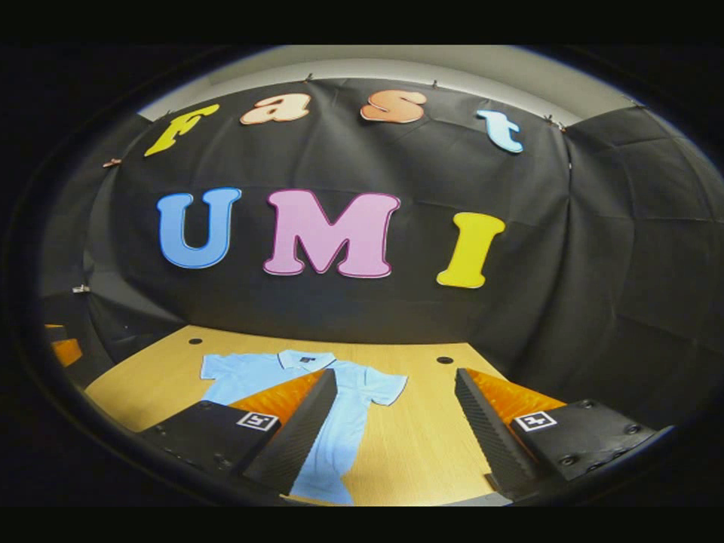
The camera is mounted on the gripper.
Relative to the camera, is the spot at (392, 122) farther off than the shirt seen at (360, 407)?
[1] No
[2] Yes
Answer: [2]
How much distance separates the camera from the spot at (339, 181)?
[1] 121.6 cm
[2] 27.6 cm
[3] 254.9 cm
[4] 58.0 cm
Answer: [4]
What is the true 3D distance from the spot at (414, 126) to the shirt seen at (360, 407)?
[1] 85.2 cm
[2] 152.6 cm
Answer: [1]
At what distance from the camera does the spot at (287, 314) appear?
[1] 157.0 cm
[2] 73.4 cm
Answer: [2]
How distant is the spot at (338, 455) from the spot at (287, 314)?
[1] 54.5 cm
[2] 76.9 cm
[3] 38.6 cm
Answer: [1]
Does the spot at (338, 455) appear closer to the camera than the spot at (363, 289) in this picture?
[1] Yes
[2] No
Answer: [1]
